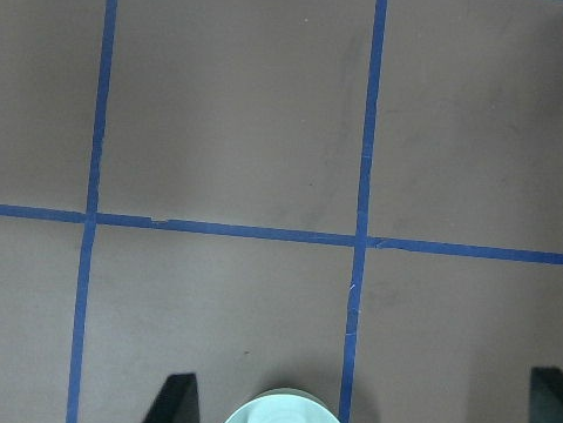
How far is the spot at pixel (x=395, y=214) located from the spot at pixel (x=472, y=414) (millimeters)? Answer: 194
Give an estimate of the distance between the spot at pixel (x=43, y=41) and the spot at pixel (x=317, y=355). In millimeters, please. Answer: 374
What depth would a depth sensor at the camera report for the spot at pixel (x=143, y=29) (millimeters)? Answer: 491
